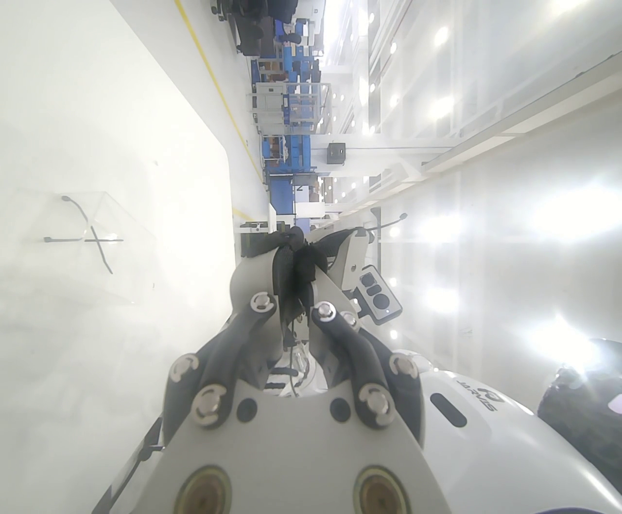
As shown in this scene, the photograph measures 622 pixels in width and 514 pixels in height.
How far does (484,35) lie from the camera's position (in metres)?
3.302

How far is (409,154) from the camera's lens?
4390 mm

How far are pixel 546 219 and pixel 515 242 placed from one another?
1.459ft

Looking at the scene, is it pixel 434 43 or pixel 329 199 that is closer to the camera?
pixel 434 43

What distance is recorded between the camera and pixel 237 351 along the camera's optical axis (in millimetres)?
76

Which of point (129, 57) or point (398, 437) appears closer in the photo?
point (398, 437)

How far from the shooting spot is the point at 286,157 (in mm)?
4699

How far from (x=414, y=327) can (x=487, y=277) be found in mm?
1896

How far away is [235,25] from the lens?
2959mm

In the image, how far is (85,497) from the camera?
22.7 centimetres

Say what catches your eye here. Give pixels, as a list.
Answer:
- clear tray [126, 217]

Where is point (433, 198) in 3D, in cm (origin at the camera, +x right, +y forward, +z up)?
(274.3, 443.5, 116.4)

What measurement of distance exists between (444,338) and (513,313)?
1.298 m

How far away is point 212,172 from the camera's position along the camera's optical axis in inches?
24.97

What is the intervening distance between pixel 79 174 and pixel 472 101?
16.864 ft

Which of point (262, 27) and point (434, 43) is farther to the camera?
point (434, 43)

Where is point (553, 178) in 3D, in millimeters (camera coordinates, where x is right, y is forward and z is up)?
(3391, 2893, 1025)

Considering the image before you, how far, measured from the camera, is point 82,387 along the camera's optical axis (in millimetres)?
228
